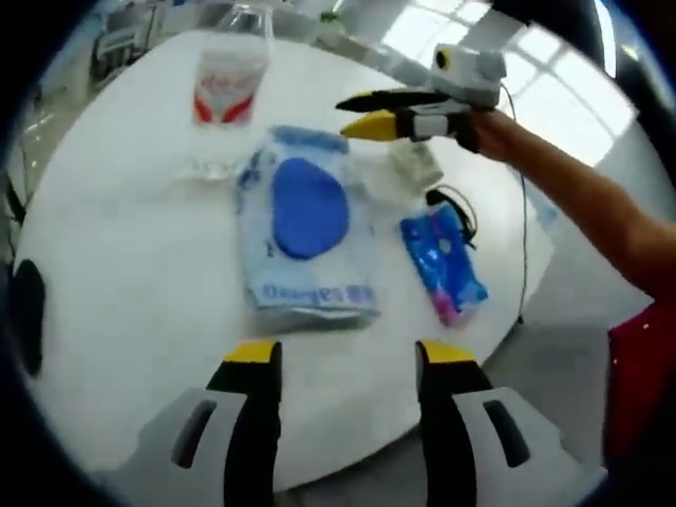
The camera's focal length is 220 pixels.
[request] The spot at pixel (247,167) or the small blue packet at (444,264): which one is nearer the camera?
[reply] The nearer one is the spot at pixel (247,167).
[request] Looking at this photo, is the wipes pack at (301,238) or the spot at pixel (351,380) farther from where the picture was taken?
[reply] The wipes pack at (301,238), by depth.
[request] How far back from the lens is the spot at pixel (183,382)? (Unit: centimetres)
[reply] I'd estimate 9.3 centimetres.
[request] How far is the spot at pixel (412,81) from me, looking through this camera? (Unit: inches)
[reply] Maybe 79.1 inches.
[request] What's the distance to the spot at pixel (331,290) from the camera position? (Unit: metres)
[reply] The spot at pixel (331,290) sits about 0.164 metres away.
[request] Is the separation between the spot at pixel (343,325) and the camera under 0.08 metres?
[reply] No
